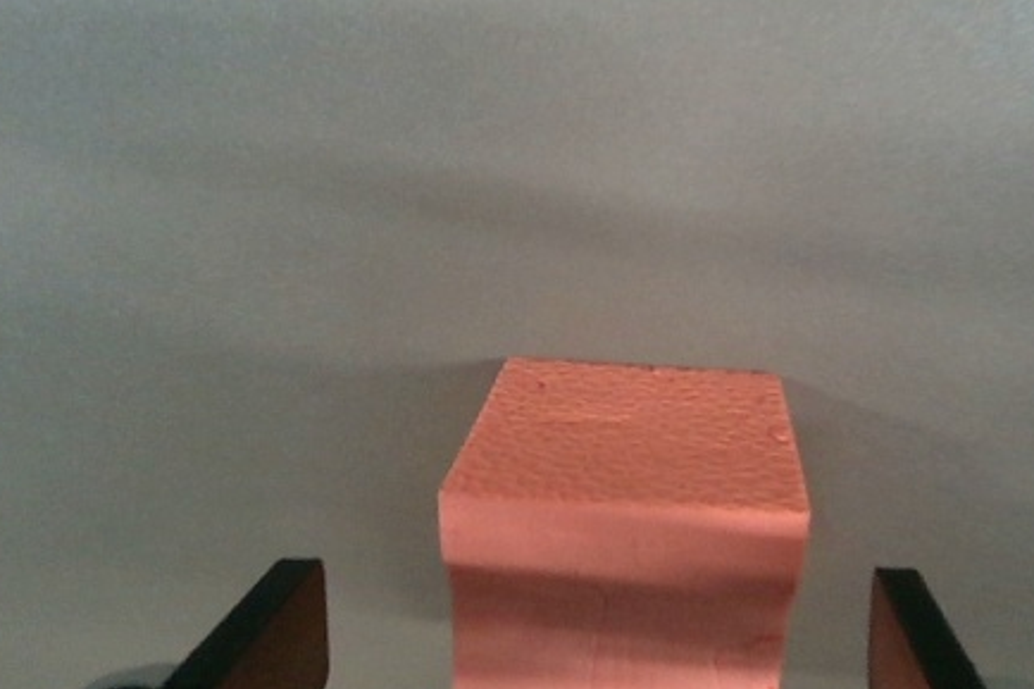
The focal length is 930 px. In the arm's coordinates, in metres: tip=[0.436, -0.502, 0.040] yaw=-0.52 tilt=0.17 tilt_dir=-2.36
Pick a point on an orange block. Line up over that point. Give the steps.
Orange block: pixel (627, 504)
Where the gripper would land: (599, 619)
Gap right in the picture ≈ 0.007 m
Gap up in the picture ≈ 0.030 m
Picture right, in the arm's axes = (cos(yaw), sin(yaw)) = (cos(-0.52), sin(-0.52)) = (0.868, -0.497)
Picture up, in the arm's axes = (-sin(yaw), cos(yaw)) = (0.497, 0.868)
Move = gap right × picture right + gap up × picture up = 0.007 × (0.868, -0.497) + 0.030 × (0.497, 0.868) = (0.021, 0.023) m
Goal = tip + move = (0.436, -0.502) + (0.021, 0.023) = (0.457, -0.479) m
Distance to move = √(0.021² + 0.023²) = 0.031 m
Lined up to begin with (within 0.02 m)? 0.031 ≥ 0.02, so no
